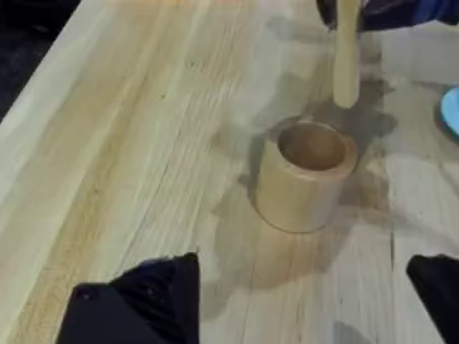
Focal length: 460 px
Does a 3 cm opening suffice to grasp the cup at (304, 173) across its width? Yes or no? no
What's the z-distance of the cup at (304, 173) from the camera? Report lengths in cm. 28.0 cm.
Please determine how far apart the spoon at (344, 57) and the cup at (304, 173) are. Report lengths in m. Approximately 0.073 m.
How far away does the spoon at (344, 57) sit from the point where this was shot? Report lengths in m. Roughly 0.229 m from the viewpoint.
